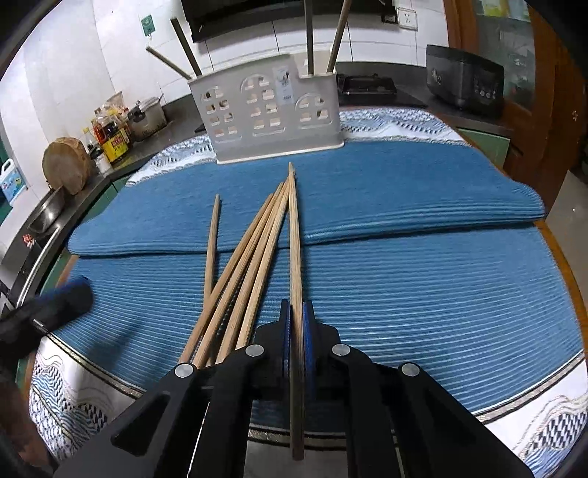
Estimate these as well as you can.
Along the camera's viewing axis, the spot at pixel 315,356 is 79 millimeters out.
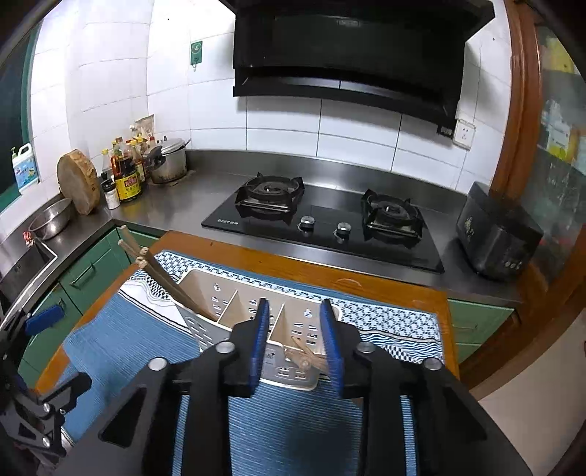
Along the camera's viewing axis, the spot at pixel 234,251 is 551 millimeters out.
